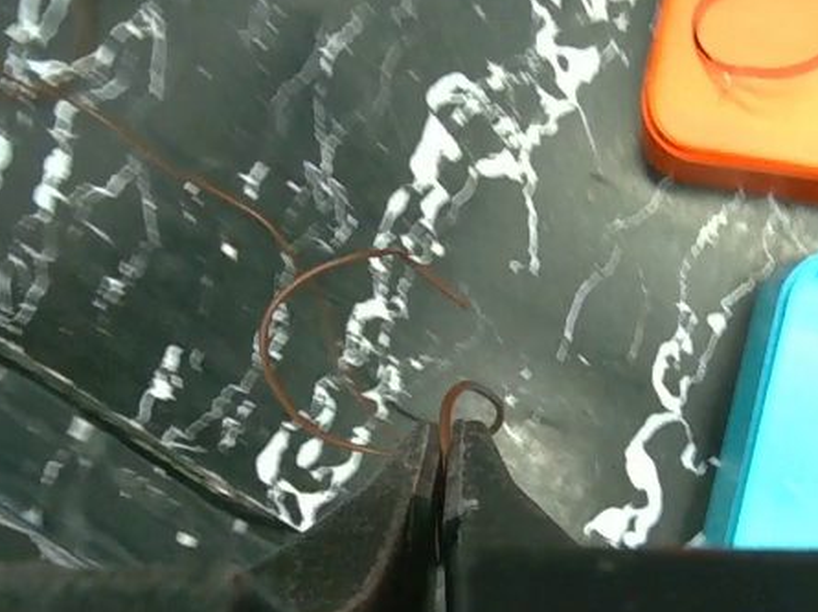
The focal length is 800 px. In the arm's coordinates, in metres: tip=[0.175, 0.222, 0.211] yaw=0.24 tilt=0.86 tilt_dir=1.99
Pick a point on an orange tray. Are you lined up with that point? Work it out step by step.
Orange tray: at (807, 129)
Where the gripper would land, going straight down: (557, 372)
Error right in the image ≈ 0.102 m
Error up in the image ≈ 0.098 m
Image right, in the arm's axes = (cos(yaw), sin(yaw)) = (cos(0.24), sin(0.24)) = (0.971, 0.238)
Image up, in the arm's axes = (-sin(yaw), cos(yaw)) = (-0.238, 0.971)
Move = error right · image right + error up · image up = 0.102 · (0.971, 0.238) + 0.098 · (-0.238, 0.971) = (0.076, 0.119) m
New position = tip + move = (0.175, 0.222) + (0.076, 0.119) = (0.251, 0.341) m
Length of the move = √(0.076² + 0.119²) = 0.141 m
Lined up (within 0.02 m)? 0.141 ≥ 0.02, so no
